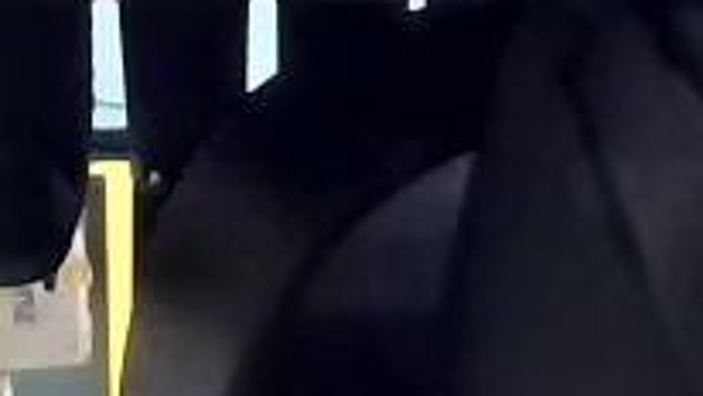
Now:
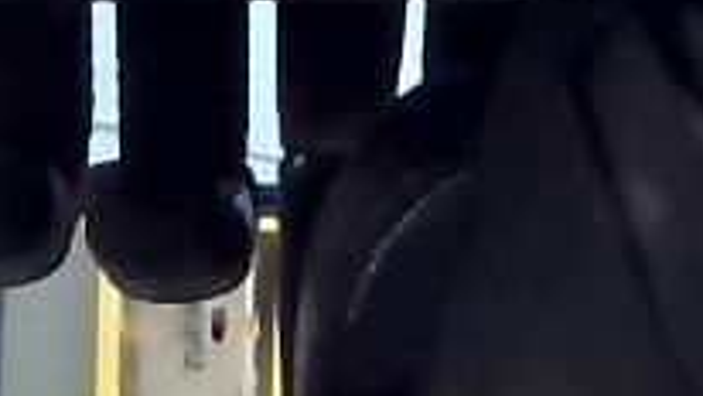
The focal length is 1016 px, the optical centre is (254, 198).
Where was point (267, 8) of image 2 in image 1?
out of view
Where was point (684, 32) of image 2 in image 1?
on the gripper
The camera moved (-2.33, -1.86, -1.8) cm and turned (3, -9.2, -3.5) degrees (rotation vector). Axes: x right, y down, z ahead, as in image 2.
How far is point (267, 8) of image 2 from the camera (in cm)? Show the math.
Match in image 1: out of view, so can't triangulate
Depth by eye ≈ 12.7 cm
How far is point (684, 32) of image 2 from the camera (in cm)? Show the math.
Match in image 1: it moves with the camera, so can't triangulate
Depth by eye ≈ 5.3 cm
